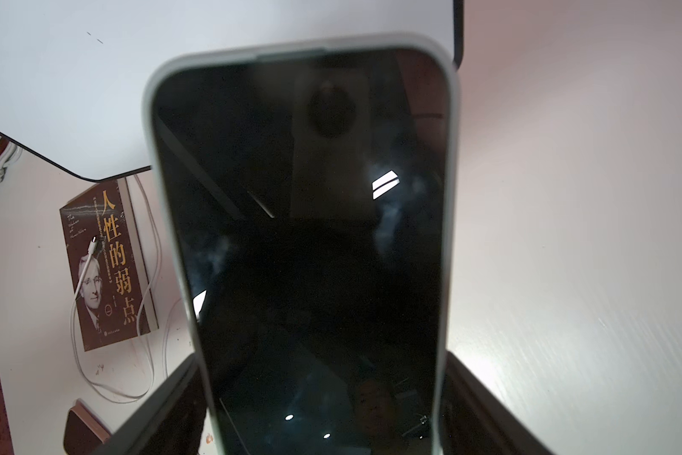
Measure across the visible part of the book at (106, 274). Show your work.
Real span ≈ 20.8 cm
Endpoints: (87, 190), (121, 340)
Apparent span = √((121 - 87)² + (340 - 190)²) = 154 px
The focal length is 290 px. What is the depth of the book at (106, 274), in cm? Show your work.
Distance from the camera = focal length × real span / apparent span = 290 × 20.8 / 154 = 39.2 cm
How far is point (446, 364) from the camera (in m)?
0.089
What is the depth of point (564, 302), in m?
0.219
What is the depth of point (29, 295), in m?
0.505
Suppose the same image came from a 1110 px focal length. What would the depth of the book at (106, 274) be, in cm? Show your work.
Distance from the camera = focal length × real span / apparent span = 1110 × 20.8 / 154 = 149.9 cm
